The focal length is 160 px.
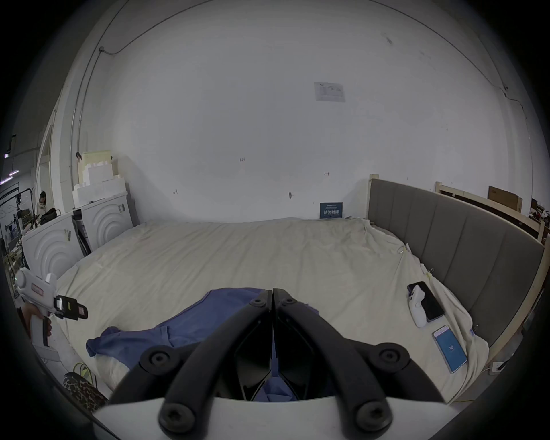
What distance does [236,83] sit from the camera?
928 millimetres

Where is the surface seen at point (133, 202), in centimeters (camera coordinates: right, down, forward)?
(-151.8, -18.7, 129.7)

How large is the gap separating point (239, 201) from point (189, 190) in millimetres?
448

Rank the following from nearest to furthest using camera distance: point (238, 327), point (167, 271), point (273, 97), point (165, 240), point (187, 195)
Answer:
point (238, 327) → point (167, 271) → point (165, 240) → point (273, 97) → point (187, 195)

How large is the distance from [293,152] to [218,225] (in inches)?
29.42

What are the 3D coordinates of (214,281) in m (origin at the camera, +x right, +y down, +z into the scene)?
(-0.223, 0.222, 0.543)

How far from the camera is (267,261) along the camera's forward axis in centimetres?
66.1

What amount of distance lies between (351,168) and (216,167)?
40.02 inches

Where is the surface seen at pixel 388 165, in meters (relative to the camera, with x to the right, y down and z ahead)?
(0.884, -0.429, 1.032)

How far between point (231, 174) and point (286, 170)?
1.348 ft

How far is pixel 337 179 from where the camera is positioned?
3.653 ft

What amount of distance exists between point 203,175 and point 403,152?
1632 millimetres

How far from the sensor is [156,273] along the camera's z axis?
1.807 ft

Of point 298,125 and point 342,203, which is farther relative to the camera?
point 342,203

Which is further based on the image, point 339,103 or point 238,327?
point 339,103

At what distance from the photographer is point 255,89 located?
3.084 feet

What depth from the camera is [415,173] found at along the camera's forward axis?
101.3 cm

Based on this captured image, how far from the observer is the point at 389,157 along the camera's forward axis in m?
1.011

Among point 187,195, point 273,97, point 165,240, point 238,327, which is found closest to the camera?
point 238,327

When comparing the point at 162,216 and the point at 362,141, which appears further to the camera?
the point at 162,216

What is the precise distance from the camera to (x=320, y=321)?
0.066 meters

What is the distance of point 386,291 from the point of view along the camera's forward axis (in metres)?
0.410

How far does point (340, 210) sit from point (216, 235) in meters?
0.907
